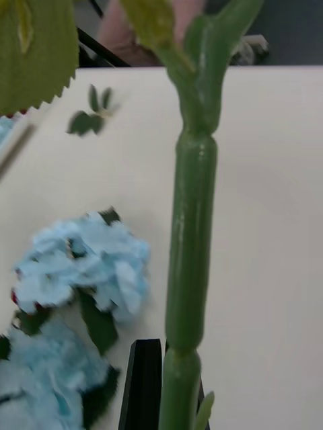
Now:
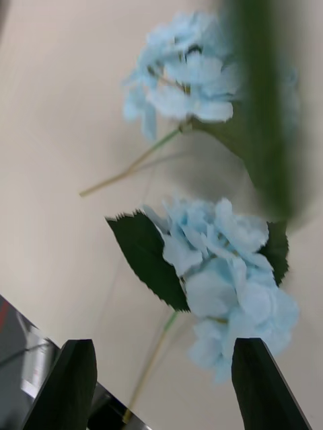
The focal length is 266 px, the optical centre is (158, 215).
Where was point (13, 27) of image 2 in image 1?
[29, 150]
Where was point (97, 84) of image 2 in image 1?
[56, 210]
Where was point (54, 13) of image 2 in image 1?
[53, 150]
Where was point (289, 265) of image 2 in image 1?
[112, 410]
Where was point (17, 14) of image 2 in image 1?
[34, 142]
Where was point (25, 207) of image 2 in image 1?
out of view
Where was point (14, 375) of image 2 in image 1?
out of view
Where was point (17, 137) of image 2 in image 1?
out of view
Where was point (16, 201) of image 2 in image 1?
out of view
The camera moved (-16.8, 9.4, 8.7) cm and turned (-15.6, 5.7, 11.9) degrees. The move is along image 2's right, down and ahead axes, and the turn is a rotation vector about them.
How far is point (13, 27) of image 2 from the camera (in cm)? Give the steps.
Same point in image 1: (29, 150)
Lens distortion: too large to triangulate
Estimated depth ≈ 49.1 cm
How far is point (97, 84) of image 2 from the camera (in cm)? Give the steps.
Same point in image 1: (56, 210)
Lens distortion: small
With the camera's turn undone = (56, 210) rotated by (15.6, -5.7, -11.9) degrees = (14, 160)
Parallax in x = 14 - 97 = -83 px
Pixels from centre = 14 - 158 = -144 px
Depth = (focal length * move right - pixels from centre * move ahead) / parallax = (266 * (-16.8) - (-144) * 8.7) / (-83) = (-4468.8 - (-1252.8)) / (-83) = -3216 / (-83) = 38.7 cm
